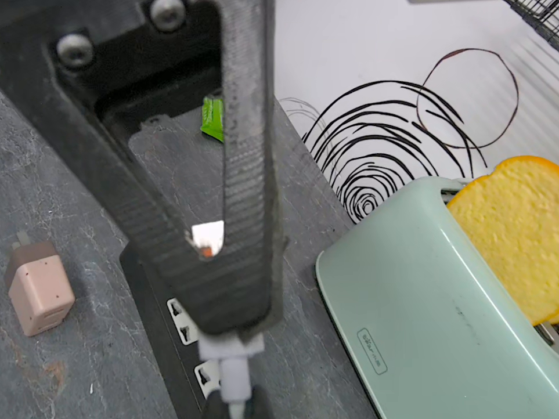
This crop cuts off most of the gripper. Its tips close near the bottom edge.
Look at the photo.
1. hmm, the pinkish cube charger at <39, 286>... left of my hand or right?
left
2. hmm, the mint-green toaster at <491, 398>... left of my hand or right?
right
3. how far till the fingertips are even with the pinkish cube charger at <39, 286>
12.8 cm
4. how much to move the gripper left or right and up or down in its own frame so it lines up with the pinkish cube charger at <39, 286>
12.5 cm left and 7.4 cm down
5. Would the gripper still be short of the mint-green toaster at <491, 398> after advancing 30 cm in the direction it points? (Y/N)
N
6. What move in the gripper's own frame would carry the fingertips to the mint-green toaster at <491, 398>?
19.1 cm right, 17.7 cm down and 13.4 cm forward
